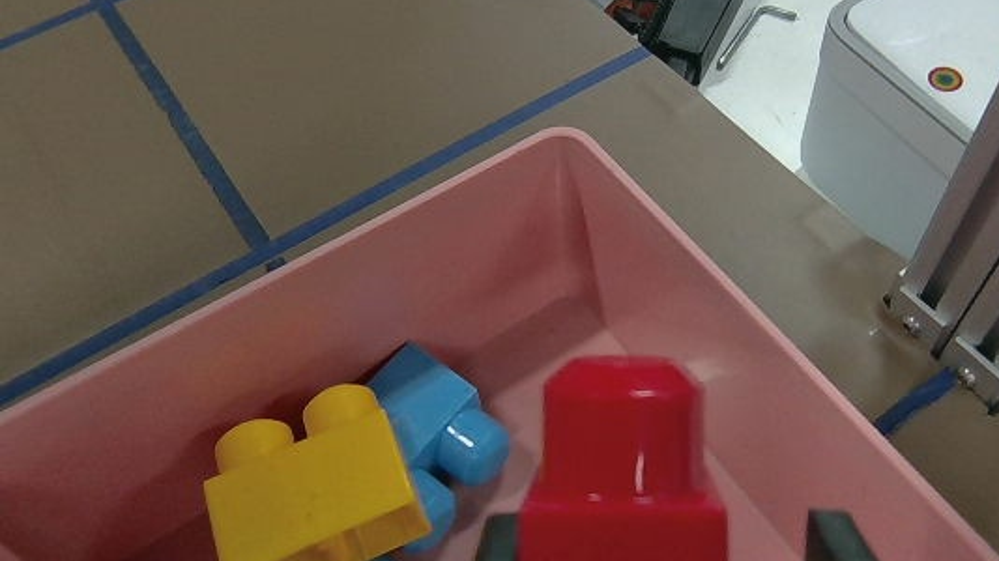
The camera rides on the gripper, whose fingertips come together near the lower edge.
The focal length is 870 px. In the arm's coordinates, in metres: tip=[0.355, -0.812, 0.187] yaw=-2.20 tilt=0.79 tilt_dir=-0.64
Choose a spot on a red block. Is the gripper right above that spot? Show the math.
Red block: at (622, 517)
Spot straight below the gripper: (666, 559)
Offset right in the image ~ -0.009 m
Offset up in the image ~ -0.005 m, ignoring height (the point only appears above the landing spot because of the viewpoint)
Image right, in the arm's axes = (cos(yaw), sin(yaw)) = (cos(-2.20), sin(-2.20)) = (-0.589, -0.808)
Image up, in the arm's axes = (-sin(yaw), cos(yaw)) = (0.808, -0.589)
Move = offset right * image right + offset up * image up = -0.009 * (-0.589, -0.808) + (-0.005) * (0.808, -0.589) = (0.001, 0.010) m
Goal = tip + move = (0.355, -0.812) + (0.001, 0.010) = (0.356, -0.802) m
Length of the move = sqrt(0.001**2 + 0.010**2) = 0.010 m
Lined up (within 0.02 m)? 0.010 < 0.02, so yes
